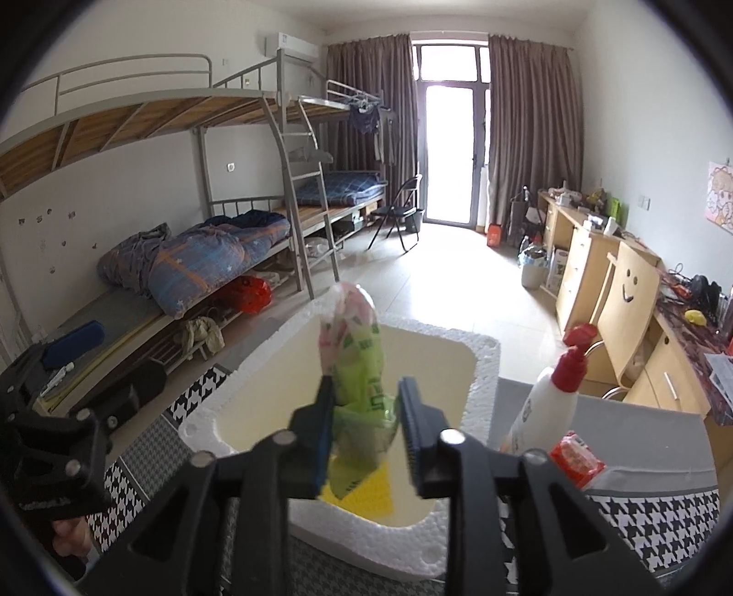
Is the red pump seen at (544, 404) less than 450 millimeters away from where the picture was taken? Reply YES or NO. YES
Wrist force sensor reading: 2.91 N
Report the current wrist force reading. 2.91 N
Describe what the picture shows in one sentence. A gripper holds a crumpled green plastic package over a white foam box on a table, in a dorm-like room with metal bunk beds, wooden desks and a bright glass door.
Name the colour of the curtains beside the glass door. Greyish brown
